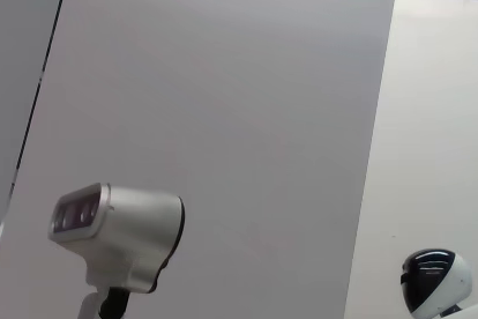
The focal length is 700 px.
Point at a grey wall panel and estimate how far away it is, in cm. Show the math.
Pixel: (225, 90)
Opposite edges: (39, 98), (368, 151)
Apparent size = √((368 − 39)² + (151 − 98)²) = 333 px
Actual size ≈ 39.5 cm
Depth = focal length × actual size ÷ apparent size = 700 × 39.5 ÷ 333 = 83.0 cm
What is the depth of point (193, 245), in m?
0.794
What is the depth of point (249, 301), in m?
0.773
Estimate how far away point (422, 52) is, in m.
2.951
